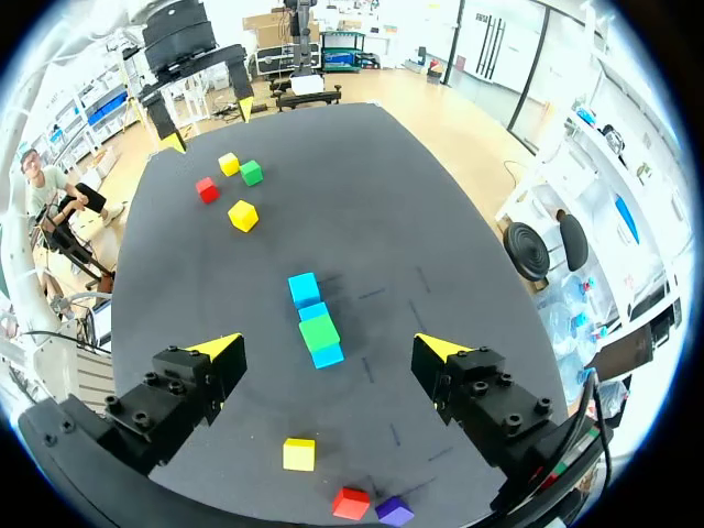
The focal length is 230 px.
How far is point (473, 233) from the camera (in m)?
0.34
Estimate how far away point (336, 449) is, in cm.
19.1
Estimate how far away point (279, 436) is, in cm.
19.6
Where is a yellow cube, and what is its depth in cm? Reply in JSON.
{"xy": [243, 215], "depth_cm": 30.9}
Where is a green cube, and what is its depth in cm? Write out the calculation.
Pixel: (319, 332)
Edge pixels: (303, 339), (334, 326)
Apparent size = √((334 - 303)² + (339 - 326)²) = 34 px
Real size ≈ 3.0 cm
Distance = focal length × real size / apparent size = 230 × 3.0 / 34 = 20.3 cm
